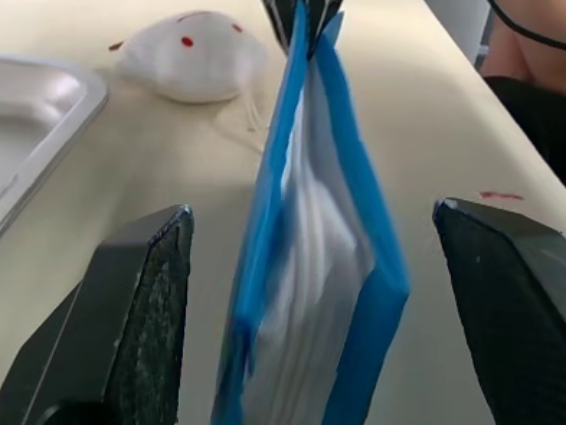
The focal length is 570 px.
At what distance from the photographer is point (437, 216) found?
10.2 cm

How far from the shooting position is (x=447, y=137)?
1.068ft

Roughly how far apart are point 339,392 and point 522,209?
207mm

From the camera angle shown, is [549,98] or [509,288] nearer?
[509,288]

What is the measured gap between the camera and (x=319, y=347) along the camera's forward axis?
0.314 ft

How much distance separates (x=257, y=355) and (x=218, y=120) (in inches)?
9.04

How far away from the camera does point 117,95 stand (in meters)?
0.320

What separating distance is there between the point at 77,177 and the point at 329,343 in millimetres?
181

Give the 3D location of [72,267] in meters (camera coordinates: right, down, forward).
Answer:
(-0.073, 0.019, 0.196)

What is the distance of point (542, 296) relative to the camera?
68 millimetres

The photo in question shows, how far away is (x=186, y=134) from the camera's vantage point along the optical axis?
290 millimetres

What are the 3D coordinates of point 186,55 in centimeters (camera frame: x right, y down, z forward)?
(-5.4, -8.7, 30.7)

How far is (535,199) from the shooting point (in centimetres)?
28.0

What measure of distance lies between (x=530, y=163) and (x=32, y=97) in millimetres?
273

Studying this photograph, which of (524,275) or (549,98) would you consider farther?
(549,98)

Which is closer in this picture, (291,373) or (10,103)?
(291,373)

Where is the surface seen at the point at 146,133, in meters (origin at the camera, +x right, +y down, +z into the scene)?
(-0.070, -0.041, 0.287)

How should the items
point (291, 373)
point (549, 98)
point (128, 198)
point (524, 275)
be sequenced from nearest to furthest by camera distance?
point (524, 275) < point (291, 373) < point (128, 198) < point (549, 98)

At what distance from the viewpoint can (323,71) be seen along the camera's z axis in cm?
17.1

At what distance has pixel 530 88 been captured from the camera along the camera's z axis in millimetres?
815

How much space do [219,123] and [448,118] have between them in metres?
0.142

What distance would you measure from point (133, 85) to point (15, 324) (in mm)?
197

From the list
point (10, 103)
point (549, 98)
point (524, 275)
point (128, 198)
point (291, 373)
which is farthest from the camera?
point (549, 98)
